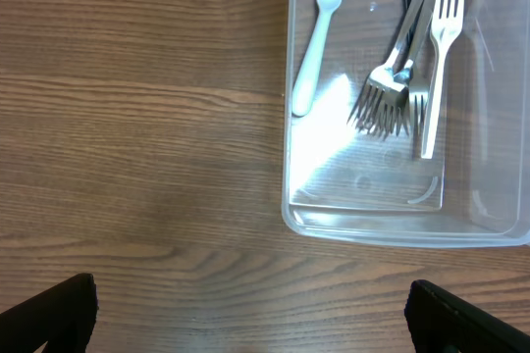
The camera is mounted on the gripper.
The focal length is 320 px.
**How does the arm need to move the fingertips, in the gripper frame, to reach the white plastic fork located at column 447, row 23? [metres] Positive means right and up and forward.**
(0.191, 0.072, 0.276)

